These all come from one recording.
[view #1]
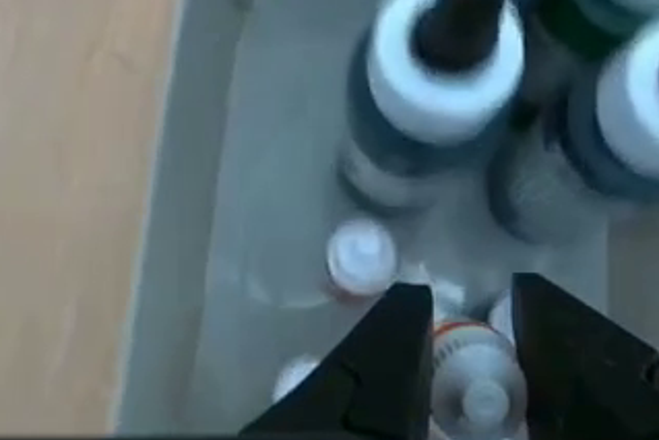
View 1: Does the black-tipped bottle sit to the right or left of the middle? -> right
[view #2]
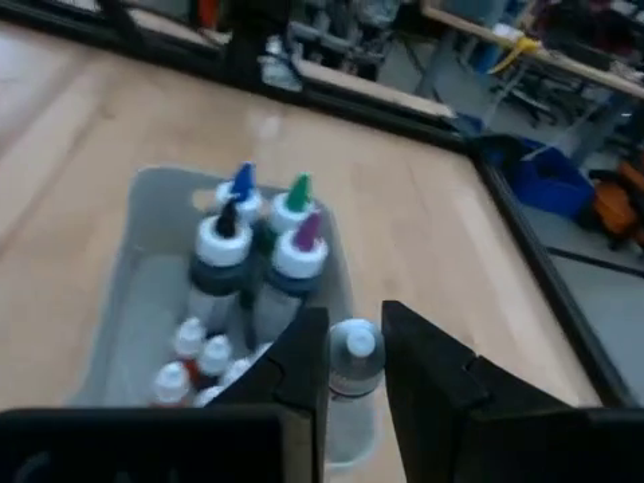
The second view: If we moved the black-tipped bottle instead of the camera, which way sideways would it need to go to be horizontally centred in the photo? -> right
